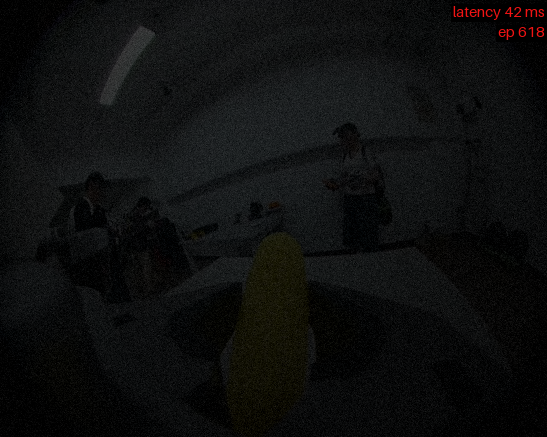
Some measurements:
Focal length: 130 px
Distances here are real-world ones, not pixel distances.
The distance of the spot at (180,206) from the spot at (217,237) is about 2.1 m.
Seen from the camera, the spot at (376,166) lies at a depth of 1.0 m.
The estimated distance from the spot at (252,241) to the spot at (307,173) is 1.2 m.
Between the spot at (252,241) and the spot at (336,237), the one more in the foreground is the spot at (252,241).
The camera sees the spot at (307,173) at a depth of 1.6 m.
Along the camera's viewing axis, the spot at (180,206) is 2.5 m out.
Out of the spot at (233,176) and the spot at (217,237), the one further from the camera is the spot at (233,176).
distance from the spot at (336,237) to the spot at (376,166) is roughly 1.1 m
